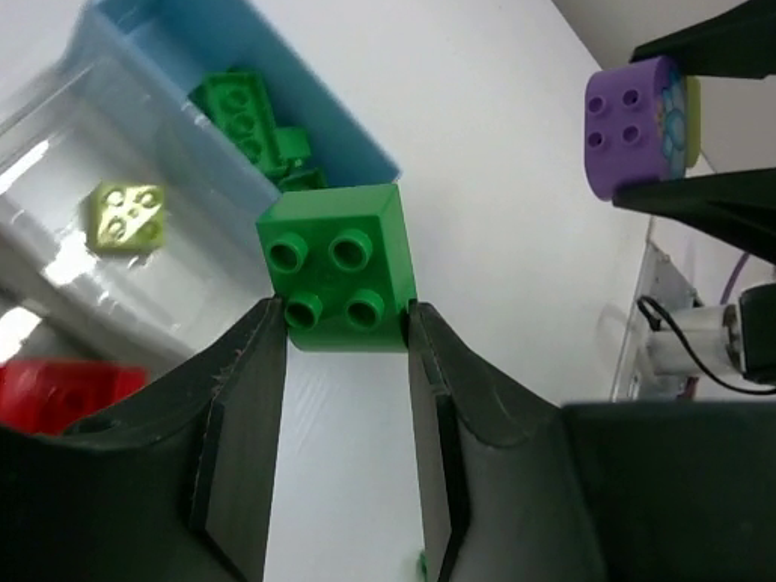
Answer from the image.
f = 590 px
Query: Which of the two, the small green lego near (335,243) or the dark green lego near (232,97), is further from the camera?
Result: Between the small green lego near (335,243) and the dark green lego near (232,97), the greater distance from the camera belongs to the dark green lego.
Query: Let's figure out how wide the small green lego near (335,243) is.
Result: A grasp on the small green lego near (335,243) requires a jaw opening of about 1.4 inches.
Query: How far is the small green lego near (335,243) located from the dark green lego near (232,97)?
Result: Straight-line distance, the small green lego near (335,243) to the dark green lego near (232,97): 8.9 inches.
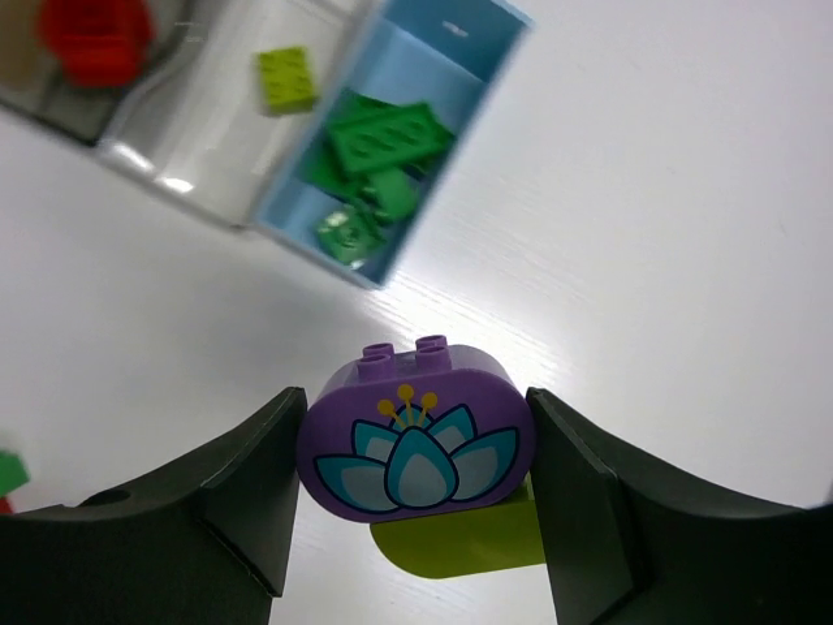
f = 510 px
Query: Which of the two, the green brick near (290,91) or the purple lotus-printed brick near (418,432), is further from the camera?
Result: Between the green brick near (290,91) and the purple lotus-printed brick near (418,432), the greater distance from the camera belongs to the green brick.
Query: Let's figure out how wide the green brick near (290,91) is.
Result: A grasp on the green brick near (290,91) requires a jaw opening of about 1.2 inches.
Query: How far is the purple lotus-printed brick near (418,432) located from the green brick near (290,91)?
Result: Straight-line distance, the purple lotus-printed brick near (418,432) to the green brick near (290,91): 10.0 inches.
